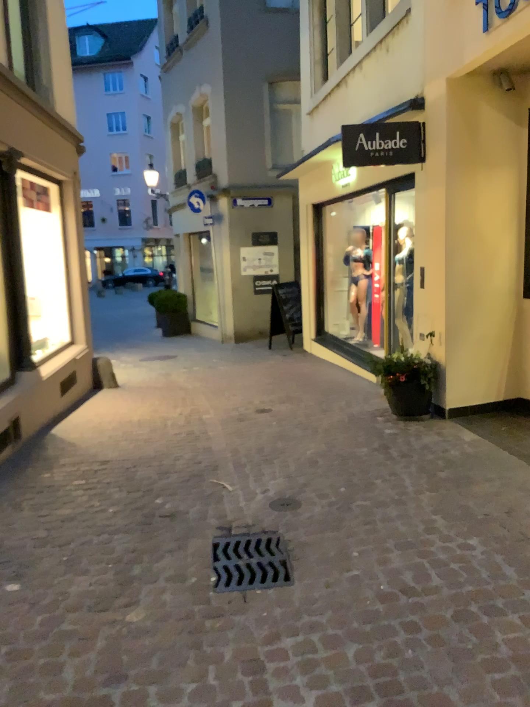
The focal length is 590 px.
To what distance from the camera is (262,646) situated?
2203 millimetres

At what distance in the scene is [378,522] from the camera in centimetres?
322

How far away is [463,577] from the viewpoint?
258cm

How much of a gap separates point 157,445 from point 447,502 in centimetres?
244

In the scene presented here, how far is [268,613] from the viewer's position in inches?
95.7

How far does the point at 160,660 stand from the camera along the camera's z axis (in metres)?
2.13

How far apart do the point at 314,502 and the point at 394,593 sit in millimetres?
1096

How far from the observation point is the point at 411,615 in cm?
233

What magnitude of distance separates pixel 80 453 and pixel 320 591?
8.91 feet

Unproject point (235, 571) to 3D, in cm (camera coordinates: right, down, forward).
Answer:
(-14, 108, 282)

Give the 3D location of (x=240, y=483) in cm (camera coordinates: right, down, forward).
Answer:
(-16, 92, 396)

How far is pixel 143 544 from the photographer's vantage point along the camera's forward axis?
10.1 ft

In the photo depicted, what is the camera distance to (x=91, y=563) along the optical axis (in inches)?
113

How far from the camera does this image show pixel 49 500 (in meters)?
3.71

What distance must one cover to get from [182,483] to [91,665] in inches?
74.3

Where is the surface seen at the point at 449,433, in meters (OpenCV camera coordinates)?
(1.48, 0.70, 4.70)
